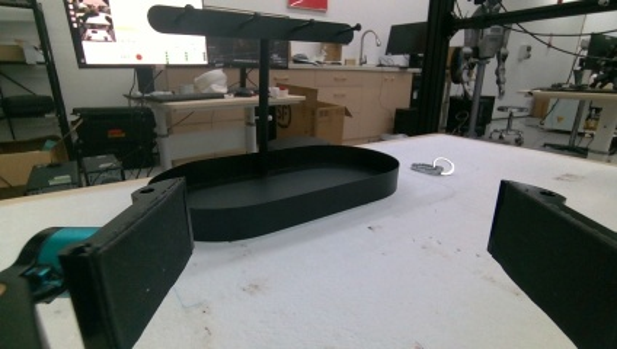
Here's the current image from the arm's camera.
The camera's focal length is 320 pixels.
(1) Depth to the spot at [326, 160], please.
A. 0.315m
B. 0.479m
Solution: B.
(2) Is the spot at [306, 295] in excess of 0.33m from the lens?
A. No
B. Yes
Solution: A.
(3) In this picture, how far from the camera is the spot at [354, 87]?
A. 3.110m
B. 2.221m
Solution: A.
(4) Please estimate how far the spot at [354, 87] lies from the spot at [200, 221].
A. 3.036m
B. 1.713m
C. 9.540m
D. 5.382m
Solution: A.
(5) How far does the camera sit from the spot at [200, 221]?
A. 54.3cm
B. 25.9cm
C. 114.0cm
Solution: B.
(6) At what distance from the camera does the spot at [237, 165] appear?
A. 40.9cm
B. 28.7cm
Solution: A.
